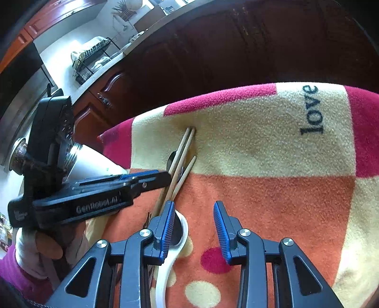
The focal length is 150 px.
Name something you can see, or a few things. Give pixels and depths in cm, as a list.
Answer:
- white ceramic spoon [170,265]: 12.9 cm
- chopsticks [181,152]: 18.6 cm

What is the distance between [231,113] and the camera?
0.149 metres

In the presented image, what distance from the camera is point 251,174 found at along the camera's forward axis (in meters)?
0.139

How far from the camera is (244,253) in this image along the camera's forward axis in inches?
2.64

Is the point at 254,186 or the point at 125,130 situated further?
the point at 125,130

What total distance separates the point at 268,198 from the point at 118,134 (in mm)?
326

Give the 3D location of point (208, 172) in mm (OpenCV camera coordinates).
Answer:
(21, 4, 174)

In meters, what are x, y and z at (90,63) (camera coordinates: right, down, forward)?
(-0.957, -1.004, 0.862)

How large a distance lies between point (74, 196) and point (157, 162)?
163 millimetres

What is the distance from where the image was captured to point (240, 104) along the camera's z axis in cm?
14.1

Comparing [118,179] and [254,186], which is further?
[118,179]

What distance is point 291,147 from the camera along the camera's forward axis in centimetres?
11.2

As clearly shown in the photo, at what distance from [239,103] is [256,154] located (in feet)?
0.193

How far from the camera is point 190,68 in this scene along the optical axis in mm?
754

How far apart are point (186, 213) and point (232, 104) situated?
0.441ft

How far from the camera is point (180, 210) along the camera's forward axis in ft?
0.564

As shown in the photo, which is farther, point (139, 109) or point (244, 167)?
point (139, 109)

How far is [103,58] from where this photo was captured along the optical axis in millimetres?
859
